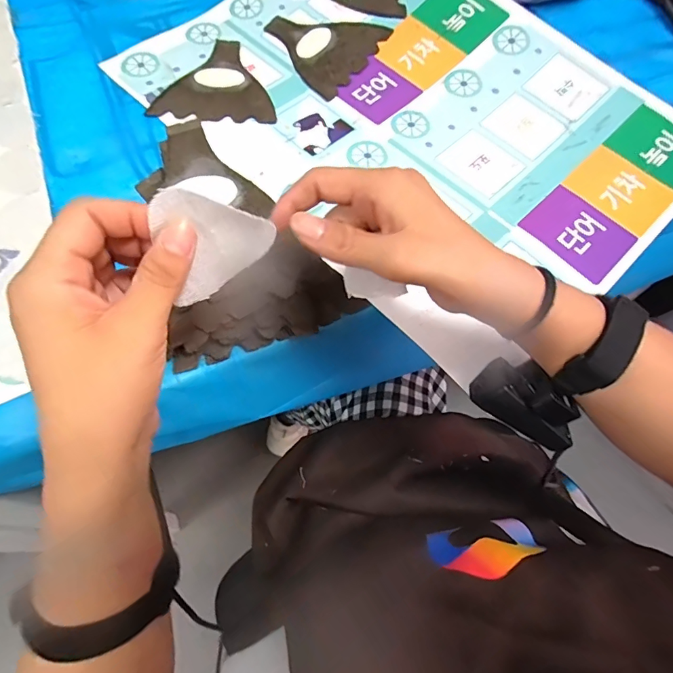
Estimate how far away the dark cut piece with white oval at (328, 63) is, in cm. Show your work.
Endpoints: (264, 30), (392, 30)
Physical span ≈ 14.4 cm
Span in the image = 392 - 264 = 128 px
Focal length ≈ 430 px
Depth = focal length × physical span / span in the image = 430 × 14.4 / 128 = 48.4 cm
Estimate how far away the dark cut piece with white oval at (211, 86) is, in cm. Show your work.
Endpoints: (146, 110), (276, 116)
Physical span ≈ 13.8 cm
Span in the image = √((276 - 146)² + (116 - 110)²) = 130 px
Depth = focal length × physical span / span in the image = 430 × 13.8 / 130 = 45.6 cm
